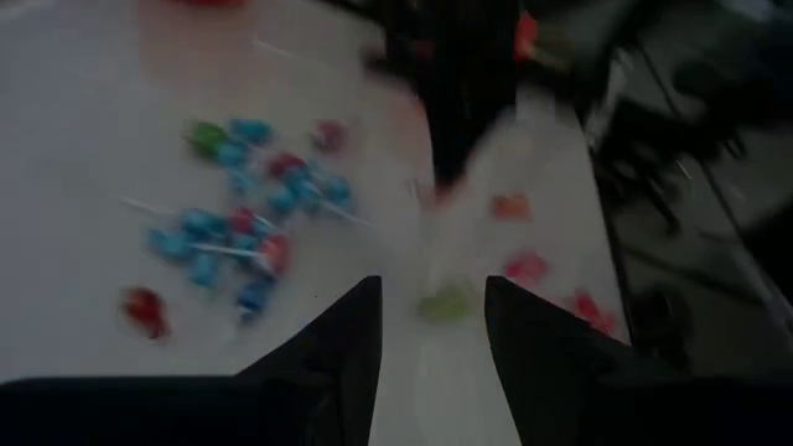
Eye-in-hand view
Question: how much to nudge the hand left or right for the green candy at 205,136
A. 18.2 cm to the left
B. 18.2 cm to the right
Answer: A. 18.2 cm to the left

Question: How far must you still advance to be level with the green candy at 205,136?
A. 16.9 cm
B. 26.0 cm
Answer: B. 26.0 cm

